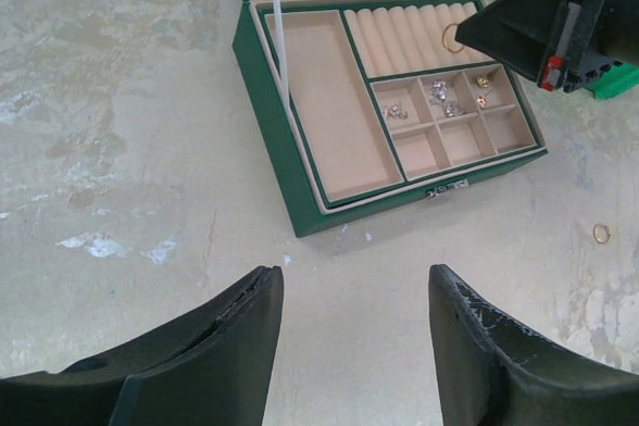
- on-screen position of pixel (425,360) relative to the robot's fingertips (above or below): Below
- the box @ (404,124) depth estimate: 385 millimetres
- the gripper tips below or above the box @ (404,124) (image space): Below
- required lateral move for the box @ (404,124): Right
